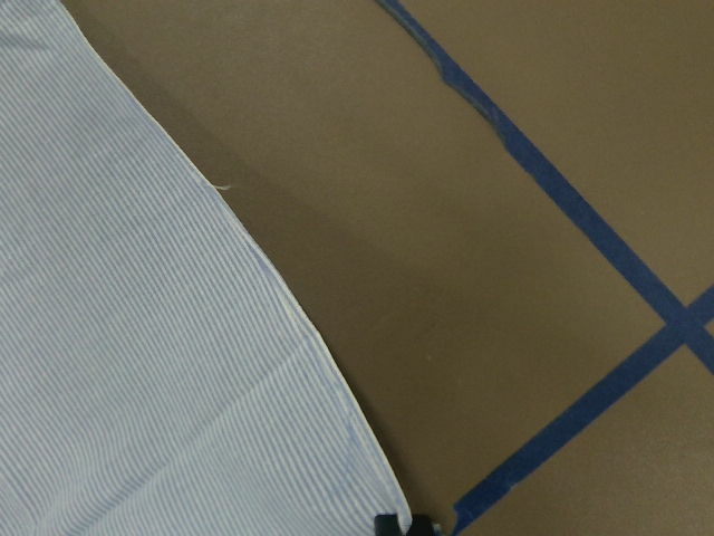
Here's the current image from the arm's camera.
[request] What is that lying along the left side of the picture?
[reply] It is a piece of fabric with thin light blue and white stripes.
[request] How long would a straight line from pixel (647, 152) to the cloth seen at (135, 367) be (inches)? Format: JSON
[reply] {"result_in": 9.3}
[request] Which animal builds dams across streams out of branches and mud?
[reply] Beavers build dams out of branches and mud.
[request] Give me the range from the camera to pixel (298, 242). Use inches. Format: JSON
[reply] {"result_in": 8.9}
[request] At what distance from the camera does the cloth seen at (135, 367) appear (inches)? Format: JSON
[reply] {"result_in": 8.8}
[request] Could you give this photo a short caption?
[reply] Striped fabric resting on a brown surface marked with crossing blue tape.
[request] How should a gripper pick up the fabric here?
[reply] Pinch an edge gently and lift slowly.
